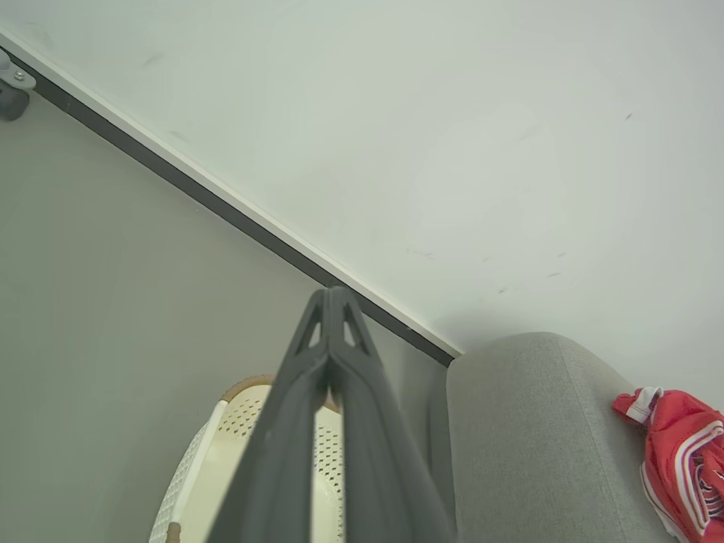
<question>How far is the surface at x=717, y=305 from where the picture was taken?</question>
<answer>750 millimeters</answer>
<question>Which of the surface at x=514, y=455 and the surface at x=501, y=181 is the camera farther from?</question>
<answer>The surface at x=501, y=181</answer>
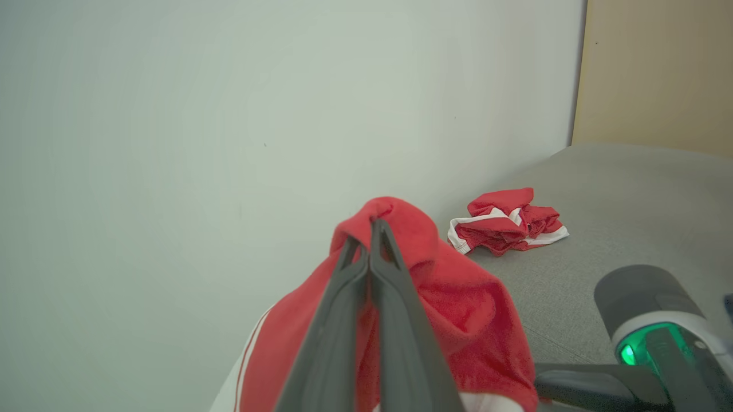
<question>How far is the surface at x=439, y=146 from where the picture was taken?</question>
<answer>817 millimeters</answer>
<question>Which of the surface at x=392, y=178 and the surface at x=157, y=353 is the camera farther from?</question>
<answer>The surface at x=392, y=178</answer>
